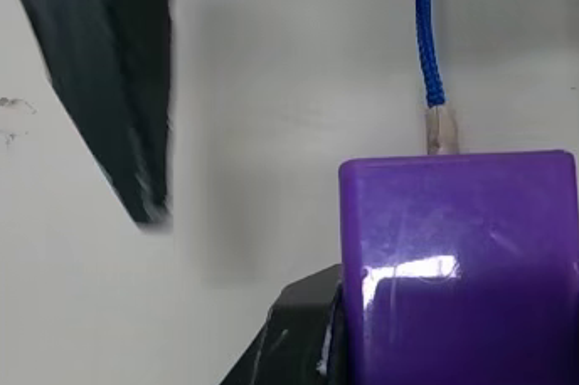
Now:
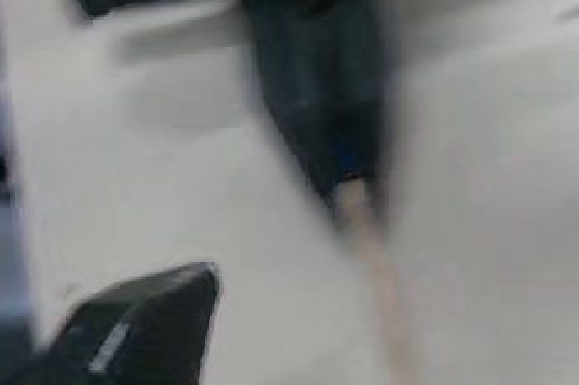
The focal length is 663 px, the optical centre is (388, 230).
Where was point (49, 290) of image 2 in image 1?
[3, 84]
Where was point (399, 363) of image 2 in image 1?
hidden
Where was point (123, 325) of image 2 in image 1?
on the gripper
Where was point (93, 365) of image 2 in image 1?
on the gripper
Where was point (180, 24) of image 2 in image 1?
out of view
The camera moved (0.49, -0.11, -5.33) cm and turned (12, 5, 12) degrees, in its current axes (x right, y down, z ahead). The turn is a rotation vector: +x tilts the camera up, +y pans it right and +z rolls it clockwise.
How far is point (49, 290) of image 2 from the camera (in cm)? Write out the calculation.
Same point in image 1: (3, 84)
Lens distortion: small
With the camera's turn undone = (3, 84) rotated by (-12, -5, -12) degrees = (-82, 313)
Disparity in x = -82 - 49 = -131 px
Pixels from centre = -82 - 388 = -470 px
Depth = (focal length * move right - pixels from centre * move ahead) / disparity = (663 * 0.49 - (-470) * (-5.33)) / (-131) = (324.87 - 2505.1) / (-131) = -2180.23 / (-131) = 16.6 cm
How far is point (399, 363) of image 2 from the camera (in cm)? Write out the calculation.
Same point in image 1: hidden, so can't triangulate
Estimated depth ~ 15.2 cm
